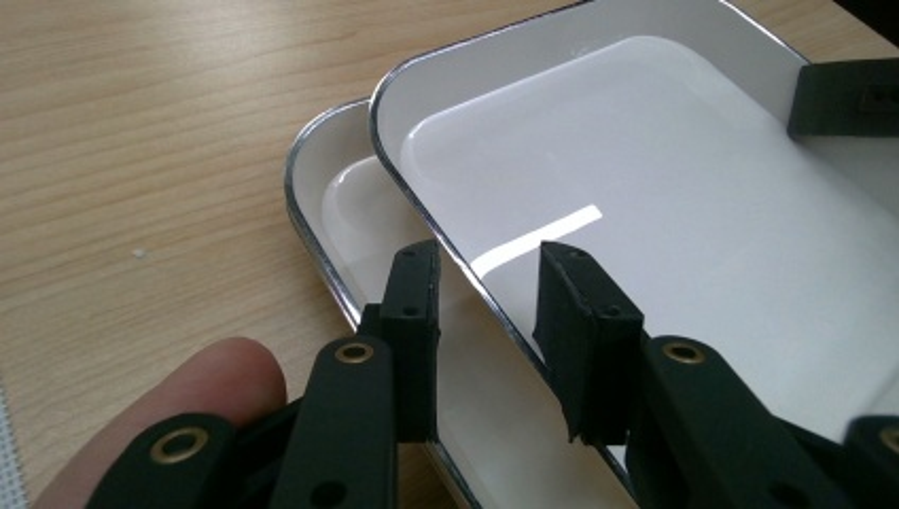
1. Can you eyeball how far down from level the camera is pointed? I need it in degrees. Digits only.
57
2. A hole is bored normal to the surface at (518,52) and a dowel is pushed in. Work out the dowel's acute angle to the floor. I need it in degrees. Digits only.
12
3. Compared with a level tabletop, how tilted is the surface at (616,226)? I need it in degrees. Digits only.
10
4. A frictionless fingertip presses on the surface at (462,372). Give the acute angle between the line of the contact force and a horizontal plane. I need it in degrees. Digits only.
84
